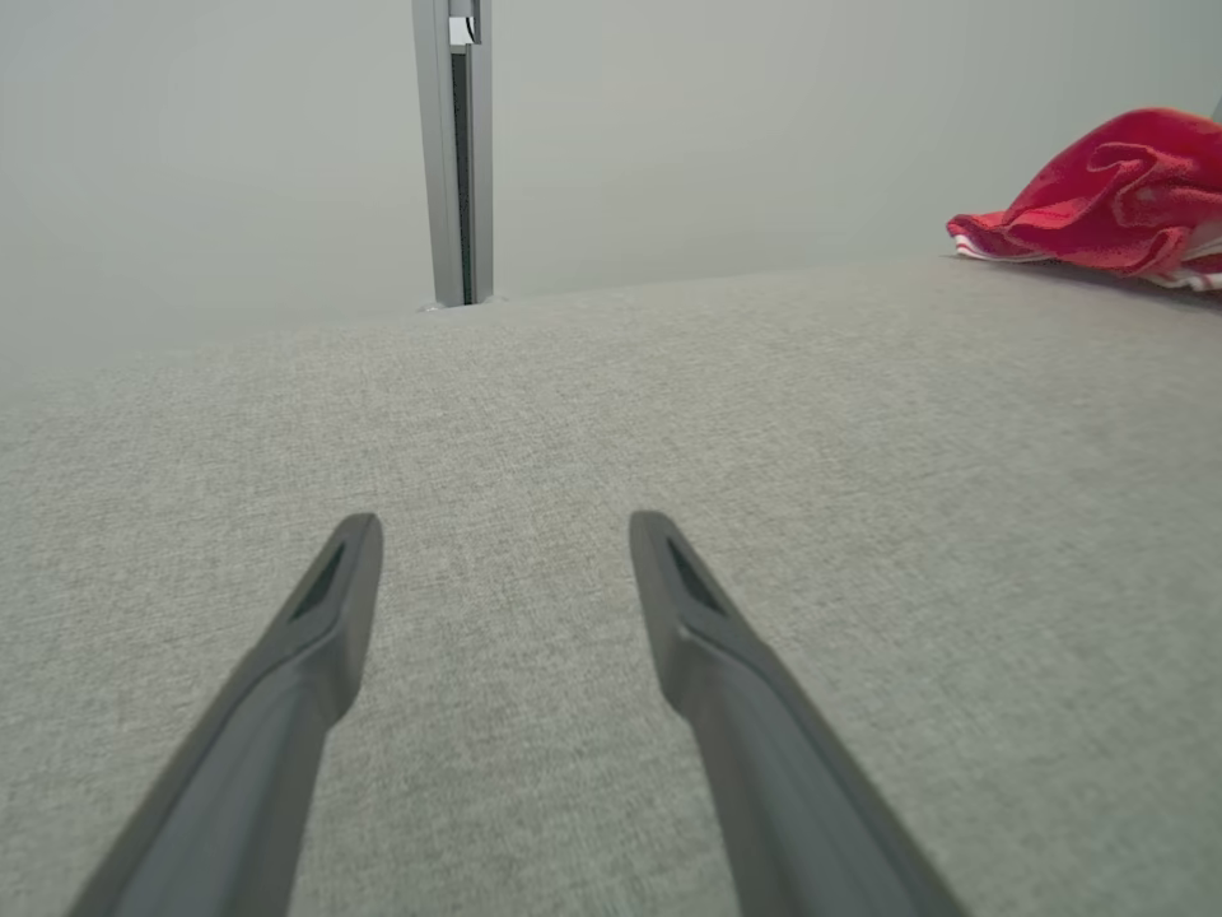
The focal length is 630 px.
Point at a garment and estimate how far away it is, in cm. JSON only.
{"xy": [1144, 191], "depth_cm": 32.1}
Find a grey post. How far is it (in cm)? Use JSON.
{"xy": [456, 153], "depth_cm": 59.7}
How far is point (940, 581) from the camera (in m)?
0.156
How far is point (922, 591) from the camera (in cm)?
15.3
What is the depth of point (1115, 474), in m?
0.190
